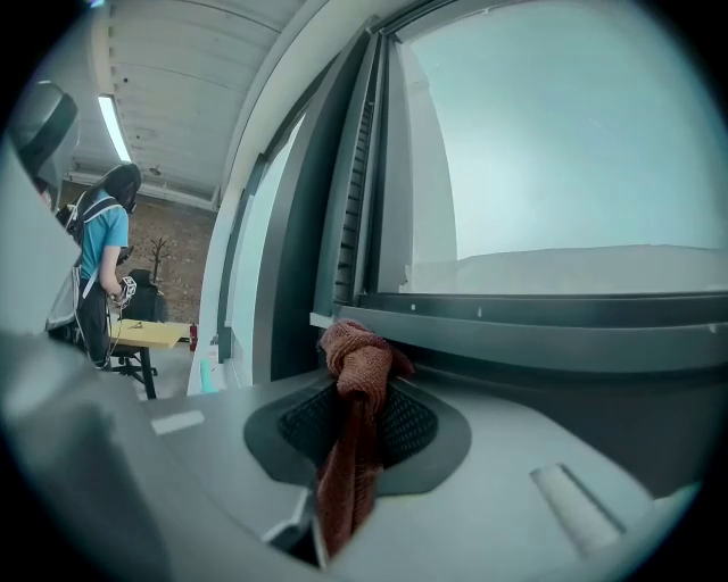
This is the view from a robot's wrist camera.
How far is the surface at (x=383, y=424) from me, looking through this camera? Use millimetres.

81

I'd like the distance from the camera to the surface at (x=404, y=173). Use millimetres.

174

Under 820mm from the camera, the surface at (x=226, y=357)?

no

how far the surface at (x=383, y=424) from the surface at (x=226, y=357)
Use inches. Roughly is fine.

76

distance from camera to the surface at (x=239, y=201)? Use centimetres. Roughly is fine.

209

